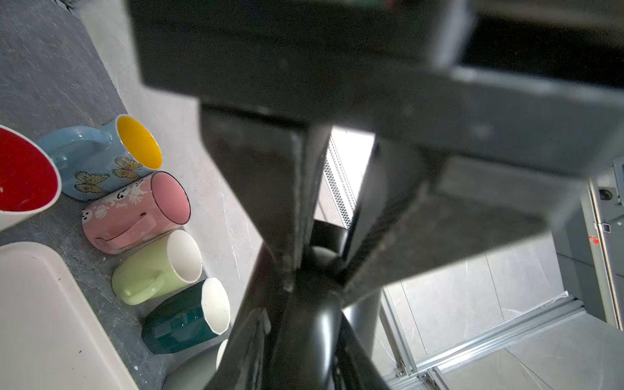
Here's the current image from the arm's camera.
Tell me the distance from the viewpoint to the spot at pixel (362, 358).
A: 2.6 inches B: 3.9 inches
A
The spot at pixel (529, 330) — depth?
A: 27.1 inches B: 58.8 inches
A
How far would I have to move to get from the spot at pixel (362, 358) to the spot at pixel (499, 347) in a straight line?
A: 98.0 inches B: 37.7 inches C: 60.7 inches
B
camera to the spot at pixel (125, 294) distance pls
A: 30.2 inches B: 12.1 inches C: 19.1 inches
B
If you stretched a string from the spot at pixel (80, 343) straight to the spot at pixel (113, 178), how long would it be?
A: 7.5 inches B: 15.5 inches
A
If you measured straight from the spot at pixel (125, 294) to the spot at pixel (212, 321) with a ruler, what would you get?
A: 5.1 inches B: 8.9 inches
A
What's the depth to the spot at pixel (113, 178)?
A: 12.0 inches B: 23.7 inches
A
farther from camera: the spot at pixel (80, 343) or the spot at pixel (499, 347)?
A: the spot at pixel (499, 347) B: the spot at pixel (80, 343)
A
